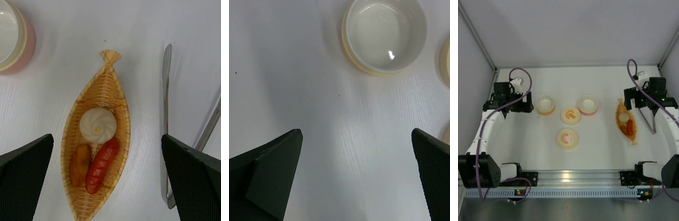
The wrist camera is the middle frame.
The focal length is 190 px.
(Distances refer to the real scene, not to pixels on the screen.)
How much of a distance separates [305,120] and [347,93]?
0.250ft

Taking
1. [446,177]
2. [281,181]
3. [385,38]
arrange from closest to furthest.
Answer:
[446,177] → [281,181] → [385,38]

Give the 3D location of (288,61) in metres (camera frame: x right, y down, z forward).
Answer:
(-0.074, -0.072, 0.286)

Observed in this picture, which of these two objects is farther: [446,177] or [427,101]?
[427,101]

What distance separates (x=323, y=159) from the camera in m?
0.308

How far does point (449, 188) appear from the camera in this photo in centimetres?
8.4

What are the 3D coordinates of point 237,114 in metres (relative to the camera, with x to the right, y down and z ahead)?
(-0.151, 0.005, 0.291)

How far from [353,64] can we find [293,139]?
0.621ft

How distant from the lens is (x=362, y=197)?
0.320 meters

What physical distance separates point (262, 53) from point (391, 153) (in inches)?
9.96

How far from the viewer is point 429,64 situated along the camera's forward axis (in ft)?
0.974

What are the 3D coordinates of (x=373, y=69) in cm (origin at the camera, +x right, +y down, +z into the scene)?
(4.4, -5.3, 24.1)

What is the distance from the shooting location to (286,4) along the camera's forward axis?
0.275m

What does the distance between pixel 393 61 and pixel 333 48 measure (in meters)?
0.092

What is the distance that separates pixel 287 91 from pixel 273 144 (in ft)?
0.629

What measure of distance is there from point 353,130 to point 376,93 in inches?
2.73

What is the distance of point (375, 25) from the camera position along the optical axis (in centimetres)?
27.7

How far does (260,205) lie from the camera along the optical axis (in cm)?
9.0

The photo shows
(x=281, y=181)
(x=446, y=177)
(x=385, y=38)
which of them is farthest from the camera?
(x=385, y=38)

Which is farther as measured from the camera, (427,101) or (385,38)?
(427,101)

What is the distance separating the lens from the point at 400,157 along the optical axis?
315 millimetres

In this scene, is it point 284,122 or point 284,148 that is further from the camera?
point 284,122

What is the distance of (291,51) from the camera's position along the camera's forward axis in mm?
284
